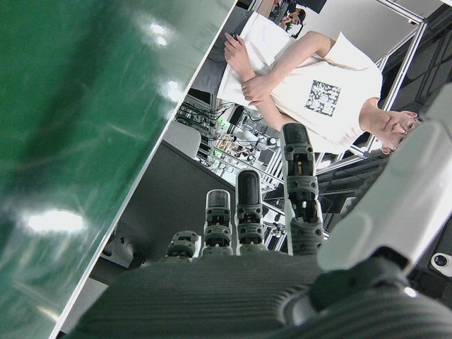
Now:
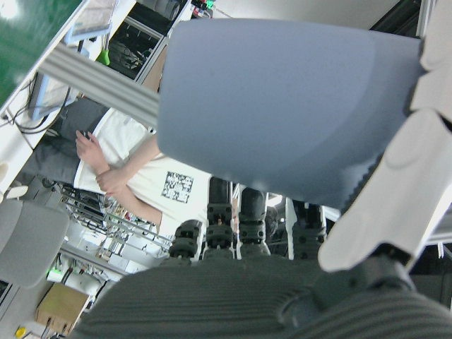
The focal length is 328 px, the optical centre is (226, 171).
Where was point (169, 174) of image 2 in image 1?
[314, 83]
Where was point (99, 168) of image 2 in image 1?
[245, 74]
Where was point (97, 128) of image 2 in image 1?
[244, 32]
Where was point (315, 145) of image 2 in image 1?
out of view
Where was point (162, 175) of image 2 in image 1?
[308, 84]
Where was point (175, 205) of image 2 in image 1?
[319, 119]
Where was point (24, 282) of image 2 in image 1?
hidden
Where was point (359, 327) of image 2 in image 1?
on the gripper
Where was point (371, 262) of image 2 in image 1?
on the gripper
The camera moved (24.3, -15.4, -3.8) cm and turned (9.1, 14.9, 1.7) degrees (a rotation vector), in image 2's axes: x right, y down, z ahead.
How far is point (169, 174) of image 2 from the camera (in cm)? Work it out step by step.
Match in image 1: (314, 83)
Lens distortion: small
Without the rotation = (314, 83) rotated by (-9.1, -14.9, -1.7) degrees = (224, 138)
Parallax in x = 224 − 169 = 55 px
Pixels from centre = 224 − 226 = -2 px
Depth = (focal length × move right − pixels from centre × move ahead) / parallax = (328 × 24.3 − (-2) × (-3.8)) / 55 = (7970.4 − 7.6) / 55 = 7962.8 / 55 = 144.8 cm
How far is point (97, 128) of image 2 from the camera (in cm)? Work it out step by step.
Match in image 1: (244, 32)
Lens distortion: small
Without the rotation = (244, 32) rotated by (-9.1, -14.9, -1.7) degrees = (156, 89)
Parallax in x = 156 − 97 = 59 px
Pixels from centre = 156 − 226 = -70 px
Depth = (focal length × move right − pixels from centre × move ahead) / parallax = (328 × 24.3 − (-70) × (-3.8)) / 59 = (7970.4 − 266) / 59 = 7704.4 / 59 = 130.6 cm
